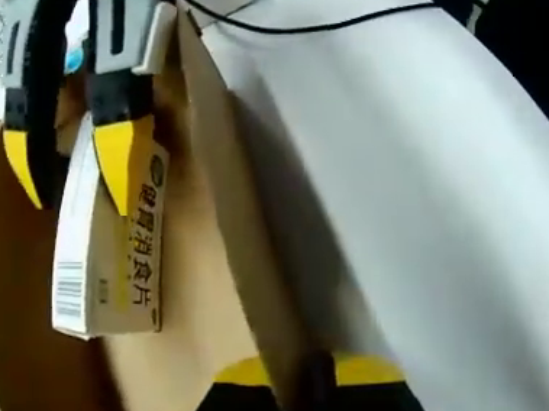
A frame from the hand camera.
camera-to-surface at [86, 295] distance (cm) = 11.7
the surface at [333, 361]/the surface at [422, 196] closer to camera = surface at [333, 361]
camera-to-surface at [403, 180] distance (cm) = 15.6
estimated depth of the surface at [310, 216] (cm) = 16.1
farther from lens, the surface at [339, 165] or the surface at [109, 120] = surface at [339, 165]
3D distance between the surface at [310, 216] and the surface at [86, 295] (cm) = 12.1
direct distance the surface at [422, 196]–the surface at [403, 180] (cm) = 1.4
